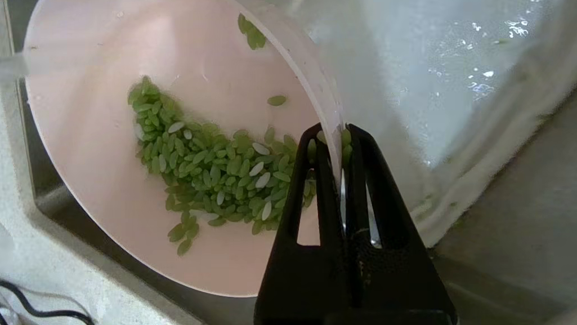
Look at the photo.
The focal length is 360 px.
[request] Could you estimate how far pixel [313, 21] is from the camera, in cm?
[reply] 36.2
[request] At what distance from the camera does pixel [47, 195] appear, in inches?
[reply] 15.1
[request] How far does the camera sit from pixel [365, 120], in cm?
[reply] 39.2
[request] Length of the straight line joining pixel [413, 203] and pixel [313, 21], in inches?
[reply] 8.9
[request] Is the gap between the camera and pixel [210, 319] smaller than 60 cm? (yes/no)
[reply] Yes.
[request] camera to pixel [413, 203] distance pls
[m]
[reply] 0.407
